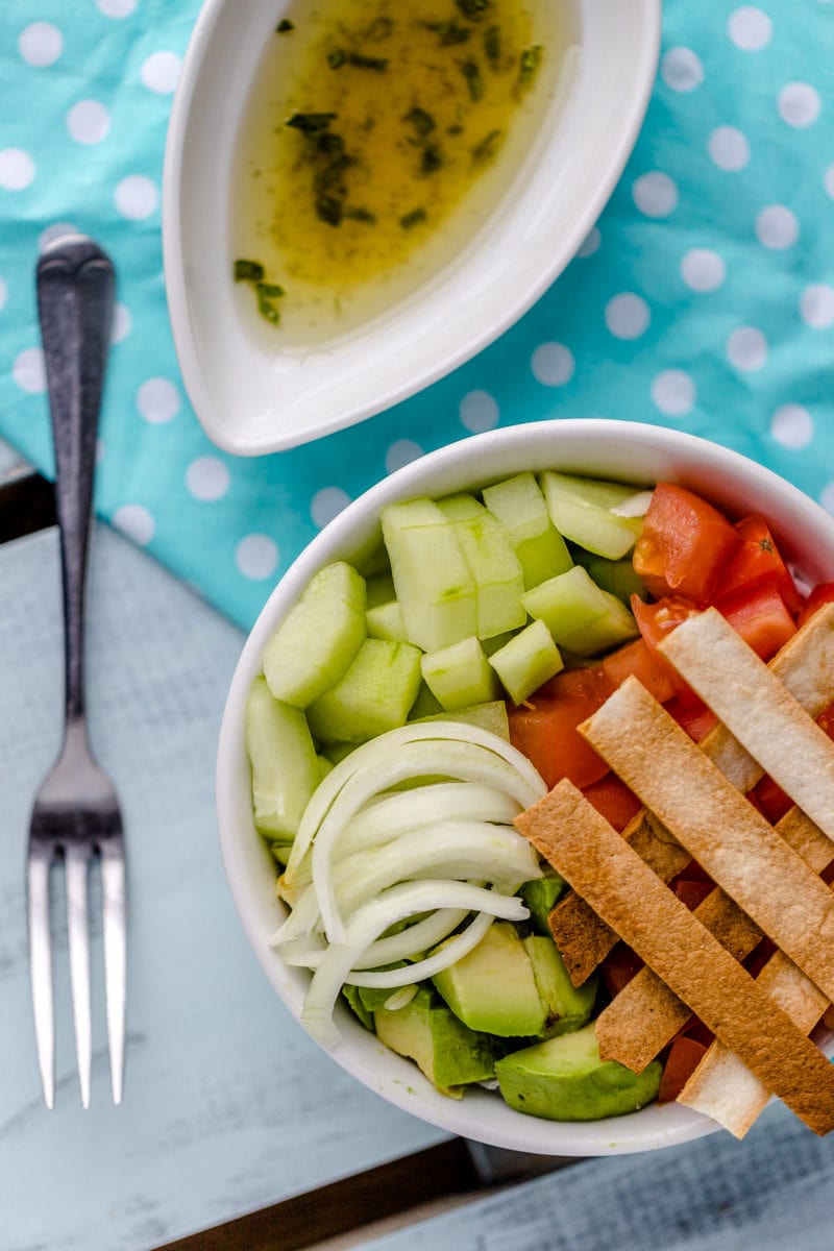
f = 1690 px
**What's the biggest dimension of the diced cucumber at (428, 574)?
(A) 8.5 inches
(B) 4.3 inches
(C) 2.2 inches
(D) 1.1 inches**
(D)

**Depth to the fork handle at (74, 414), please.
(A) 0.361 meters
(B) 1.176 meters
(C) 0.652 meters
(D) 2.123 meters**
(A)

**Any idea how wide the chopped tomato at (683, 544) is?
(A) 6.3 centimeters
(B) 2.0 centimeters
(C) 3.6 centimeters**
(B)

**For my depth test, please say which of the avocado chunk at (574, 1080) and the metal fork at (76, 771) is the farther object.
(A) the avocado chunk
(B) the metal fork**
(B)

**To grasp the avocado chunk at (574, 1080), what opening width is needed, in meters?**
0.017 meters

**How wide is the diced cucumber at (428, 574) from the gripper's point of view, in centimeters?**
1.4 centimeters

